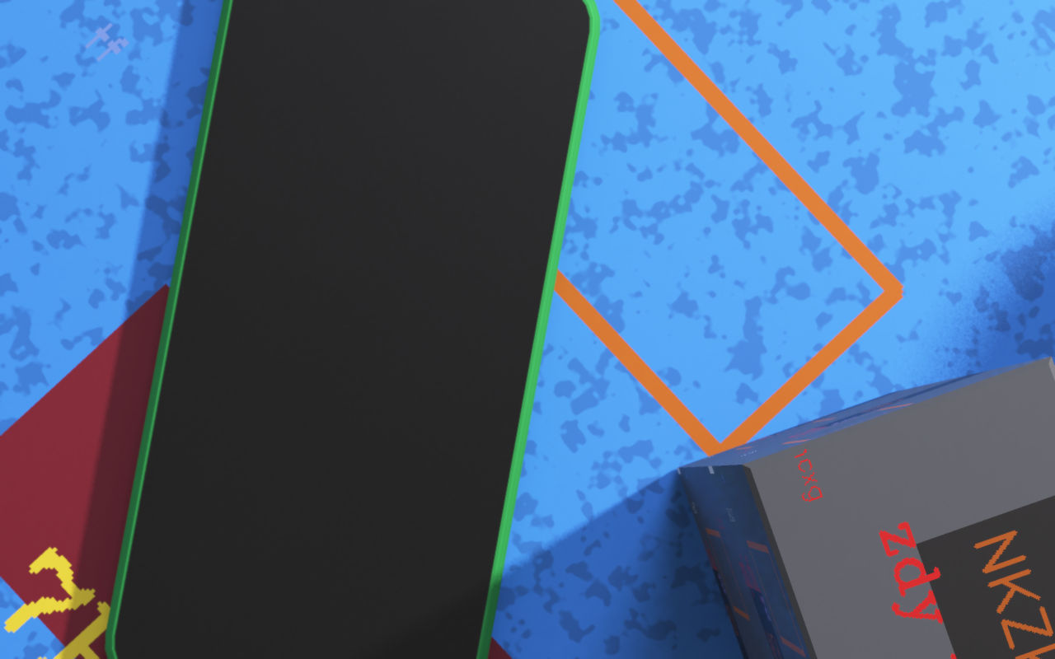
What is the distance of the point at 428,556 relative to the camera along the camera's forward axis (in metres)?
0.598

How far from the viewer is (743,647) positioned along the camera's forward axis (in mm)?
592

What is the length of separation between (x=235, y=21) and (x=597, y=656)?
0.448 ft

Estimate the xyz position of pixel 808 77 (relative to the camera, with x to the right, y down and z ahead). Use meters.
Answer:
(0.053, -0.048, 0.610)

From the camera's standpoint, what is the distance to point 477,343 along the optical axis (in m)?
0.600

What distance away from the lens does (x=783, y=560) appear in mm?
419

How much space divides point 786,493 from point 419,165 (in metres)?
0.197

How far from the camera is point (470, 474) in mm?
599

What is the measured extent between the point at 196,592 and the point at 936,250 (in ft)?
0.500

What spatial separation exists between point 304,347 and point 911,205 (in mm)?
117

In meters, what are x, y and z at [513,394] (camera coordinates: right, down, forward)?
(-0.003, 0.012, 0.599)

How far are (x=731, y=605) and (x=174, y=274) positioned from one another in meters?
0.120

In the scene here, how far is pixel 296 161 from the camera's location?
601mm

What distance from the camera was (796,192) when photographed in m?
0.609

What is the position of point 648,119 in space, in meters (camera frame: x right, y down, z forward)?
(0.023, -0.040, 0.610)

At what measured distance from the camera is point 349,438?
59.9 cm

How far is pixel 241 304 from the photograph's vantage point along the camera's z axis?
1.969 feet

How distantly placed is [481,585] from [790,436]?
112mm
